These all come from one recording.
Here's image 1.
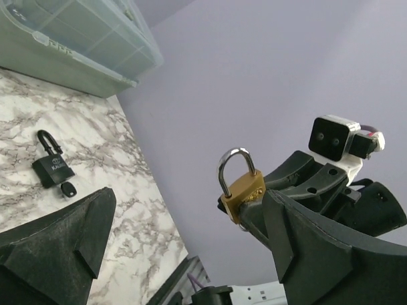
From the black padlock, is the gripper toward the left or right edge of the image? right
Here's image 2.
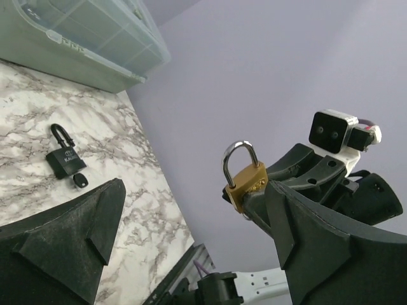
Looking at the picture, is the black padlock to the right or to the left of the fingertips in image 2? left
